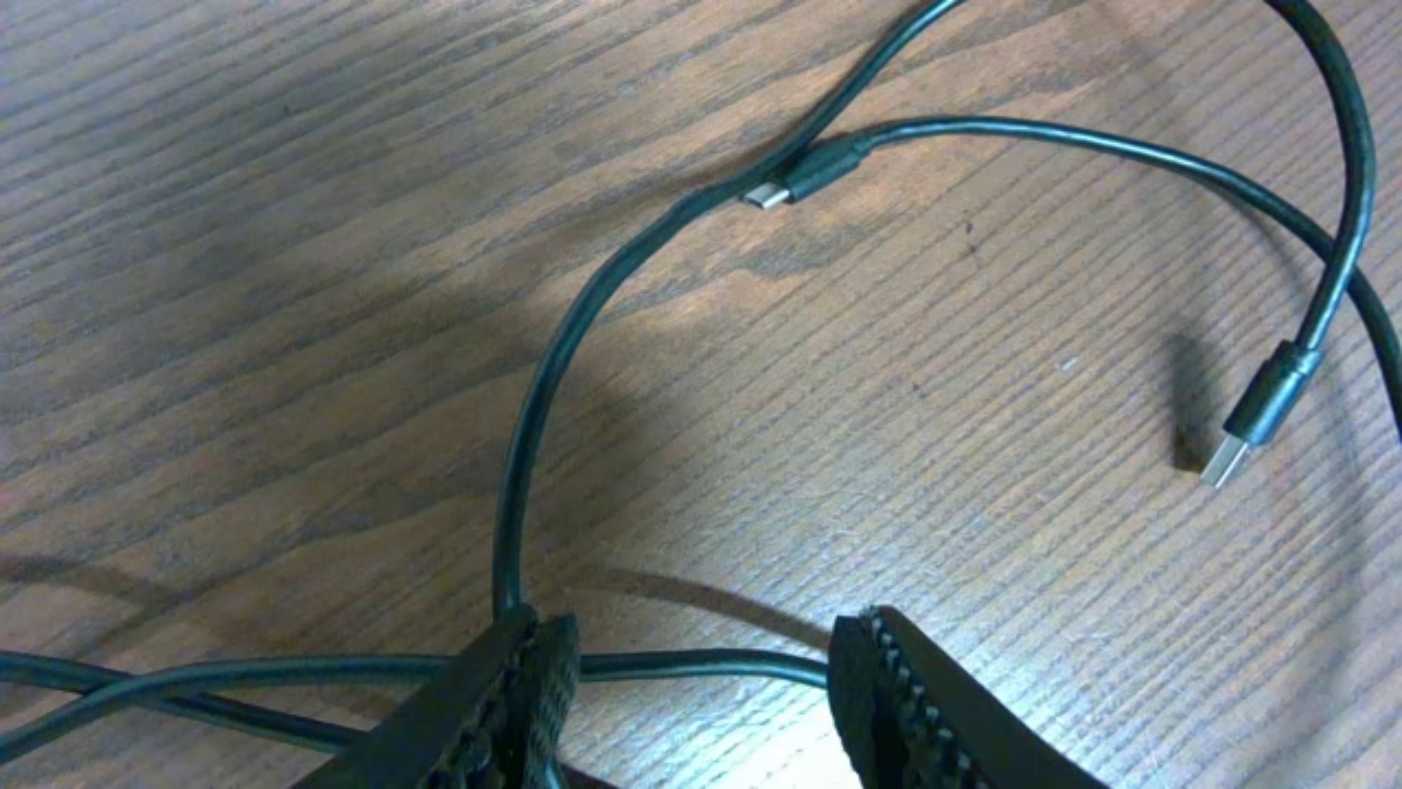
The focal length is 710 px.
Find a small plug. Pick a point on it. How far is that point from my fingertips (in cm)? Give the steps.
Where the fingertips would meet: at (698, 647), depth ≈ 9.5 cm
Small plug: at (1267, 402), depth ≈ 15.6 cm
Ahead = object depth - fingertip depth = 15.6 - 9.5 = 6.1 cm
Right of the fingertips ≈ 12.6 cm
Down from the fingertips ≈ -3.2 cm
Total distance = √(ahead² + right² + down²) = √(6.1² + 12.6² + (-3.2)²) = 14.4 cm
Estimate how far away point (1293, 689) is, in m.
0.162
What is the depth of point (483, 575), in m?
0.149
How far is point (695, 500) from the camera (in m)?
0.157
